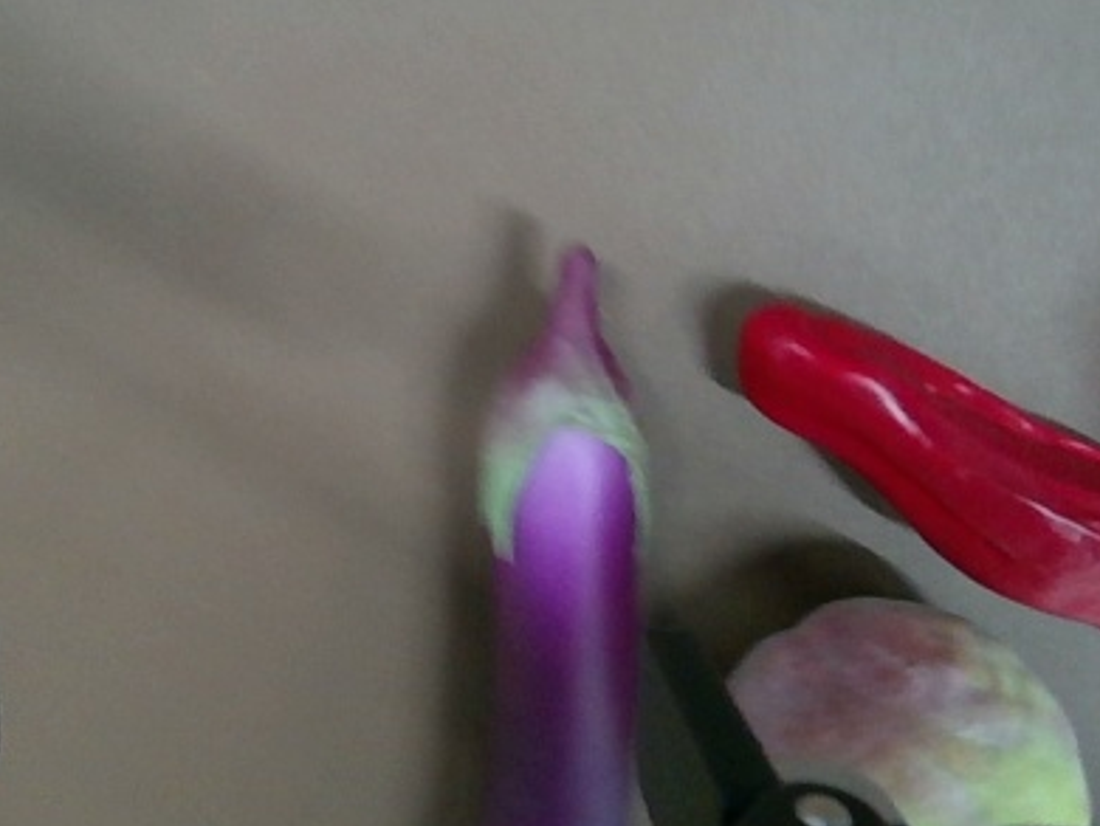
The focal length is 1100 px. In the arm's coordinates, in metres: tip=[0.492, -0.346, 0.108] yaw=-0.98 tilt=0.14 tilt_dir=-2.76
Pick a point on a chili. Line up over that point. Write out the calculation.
Chili: at (999, 491)
Spot straight below the gripper: (361, 412)
Gap right in the picture ≈ 0.143 m
Gap up in the picture ≈ -0.004 m
Picture right, in the arm's axes = (cos(yaw), sin(yaw)) = (cos(-0.98), sin(-0.98)) = (0.557, -0.830)
Picture up, in the arm's axes = (-sin(yaw), cos(yaw)) = (0.830, 0.557)
Move = gap right × picture right + gap up × picture up = 0.143 × (0.557, -0.830) + (-0.004) × (0.830, 0.557) = (0.076, -0.121) m
Target = tip + move = (0.492, -0.346) + (0.076, -0.121) = (0.568, -0.467) m
Distance to move = √(0.076² + (-0.121)²) = 0.143 m
Lined up before moving (within 0.02 m)? 0.143 ≥ 0.02, so no
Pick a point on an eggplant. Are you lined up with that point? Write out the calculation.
Eggplant: at (562, 714)
Spot straight below the gripper: (361, 412)
Gap right in the picture ≈ 0.049 m
Gap up in the picture ≈ -0.064 m
Picture right, in the arm's axes = (cos(yaw), sin(yaw)) = (cos(-0.98), sin(-0.98)) = (0.557, -0.830)
Picture up, in the arm's axes = (-sin(yaw), cos(yaw)) = (0.830, 0.557)
Move = gap right × picture right + gap up × picture up = 0.049 × (0.557, -0.830) + (-0.064) × (0.830, 0.557) = (-0.026, -0.076) m
Target = tip + move = (0.492, -0.346) + (-0.026, -0.076) = (0.466, -0.422) m
Distance to move = √((-0.026)² + (-0.076)²) = 0.080 m
Lined up (within 0.02 m)? 0.080 ≥ 0.02, so no
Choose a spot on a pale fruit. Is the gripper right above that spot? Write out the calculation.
Pale fruit: at (903, 714)
Spot straight below the gripper: (361, 412)
Gap right in the picture ≈ 0.120 m
Gap up in the picture ≈ -0.051 m
Picture right, in the arm's axes = (cos(yaw), sin(yaw)) = (cos(-0.98), sin(-0.98)) = (0.557, -0.830)
Picture up, in the arm's axes = (-sin(yaw), cos(yaw)) = (0.830, 0.557)
Move = gap right × picture right + gap up × picture up = 0.120 × (0.557, -0.830) + (-0.051) × (0.830, 0.557) = (0.025, -0.128) m
Target = tip + move = (0.492, -0.346) + (0.025, -0.128) = (0.517, -0.474) m
Distance to move = √(0.025² + (-0.128)²) = 0.130 m
Lined up (within 0.02 m)? 0.130 ≥ 0.02, so no
